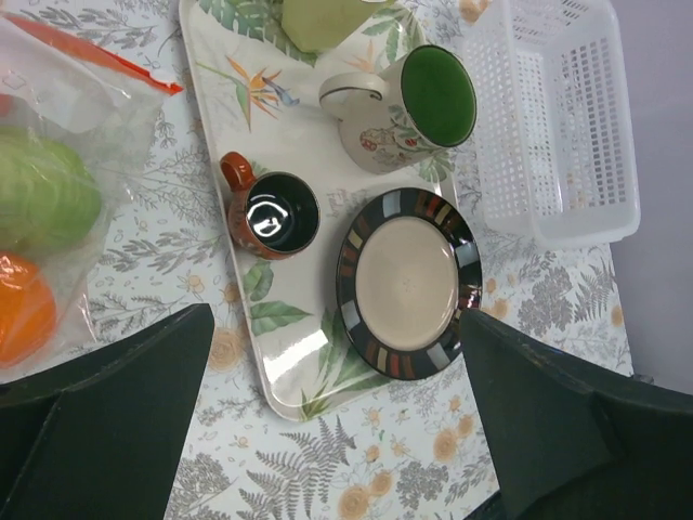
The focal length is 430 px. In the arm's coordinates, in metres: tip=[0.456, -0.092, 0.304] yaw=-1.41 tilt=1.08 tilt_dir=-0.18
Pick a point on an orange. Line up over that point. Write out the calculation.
Orange: pixel (27, 302)
Spot straight below the gripper: (175, 310)
Gap right in the image ~ -0.105 m
Gap up in the image ~ 0.005 m
Image right, in the arm's axes = (cos(yaw), sin(yaw)) = (cos(-1.41), sin(-1.41)) = (0.160, -0.987)
Image up, in the arm's axes = (-sin(yaw), cos(yaw)) = (0.987, 0.160)
Move = gap right * image right + gap up * image up = -0.105 * (0.160, -0.987) + 0.005 * (0.987, 0.160) = (-0.012, 0.104) m
Goal = tip + move = (0.456, -0.092) + (-0.012, 0.104) = (0.444, 0.012) m
Length of the move = sqrt((-0.012)**2 + 0.104**2) = 0.105 m
Lined up to begin with (within 0.02 m)? 0.105 >= 0.02, so no
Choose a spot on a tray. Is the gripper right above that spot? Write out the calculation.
Tray: pixel (273, 121)
Spot straight below the gripper: (175, 310)
Gap right in the image ~ 0.085 m
Gap up in the image ~ 0.194 m
Image right, in the arm's axes = (cos(yaw), sin(yaw)) = (cos(-1.41), sin(-1.41)) = (0.160, -0.987)
Image up, in the arm's axes = (-sin(yaw), cos(yaw)) = (0.987, 0.160)
Move = gap right * image right + gap up * image up = 0.085 * (0.160, -0.987) + 0.194 * (0.987, 0.160) = (0.205, -0.053) m
Goal = tip + move = (0.456, -0.092) + (0.205, -0.053) = (0.661, -0.145) m
Length of the move = sqrt(0.205**2 + (-0.053)**2) = 0.212 m
Lined up (within 0.02 m)? 0.212 >= 0.02, so no
